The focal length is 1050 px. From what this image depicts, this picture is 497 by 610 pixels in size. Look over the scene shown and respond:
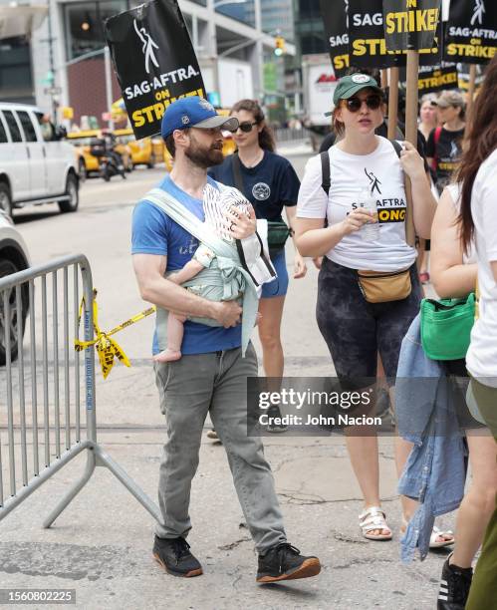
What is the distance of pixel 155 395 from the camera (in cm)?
693

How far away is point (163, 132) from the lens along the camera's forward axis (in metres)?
4.00

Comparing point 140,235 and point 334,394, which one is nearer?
point 140,235

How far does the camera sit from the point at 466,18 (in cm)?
952

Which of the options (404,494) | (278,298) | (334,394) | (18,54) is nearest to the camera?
(404,494)

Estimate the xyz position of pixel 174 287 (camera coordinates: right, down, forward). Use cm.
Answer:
(-27, -6, 382)

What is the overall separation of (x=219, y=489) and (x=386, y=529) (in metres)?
0.99

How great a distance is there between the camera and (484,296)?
2.86 meters

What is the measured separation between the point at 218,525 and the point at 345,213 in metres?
1.47

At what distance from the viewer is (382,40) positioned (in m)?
6.39

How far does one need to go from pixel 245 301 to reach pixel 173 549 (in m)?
1.02

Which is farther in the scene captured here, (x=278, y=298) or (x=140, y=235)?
(x=278, y=298)

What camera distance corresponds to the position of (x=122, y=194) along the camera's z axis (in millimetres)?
27516

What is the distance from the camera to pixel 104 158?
33.6 meters

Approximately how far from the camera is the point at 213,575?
13.4ft

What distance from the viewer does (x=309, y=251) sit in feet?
14.6

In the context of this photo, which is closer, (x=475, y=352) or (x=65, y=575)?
(x=475, y=352)

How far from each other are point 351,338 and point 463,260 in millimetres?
1343

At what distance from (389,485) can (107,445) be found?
5.56ft

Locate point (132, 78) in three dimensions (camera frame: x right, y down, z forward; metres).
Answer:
(-0.64, -1.25, 5.79)

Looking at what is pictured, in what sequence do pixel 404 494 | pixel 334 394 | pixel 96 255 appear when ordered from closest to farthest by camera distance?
pixel 404 494
pixel 334 394
pixel 96 255

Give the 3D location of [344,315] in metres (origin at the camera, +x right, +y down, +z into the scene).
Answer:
(0.41, 0.05, 4.54)

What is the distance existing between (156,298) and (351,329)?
1.04 m
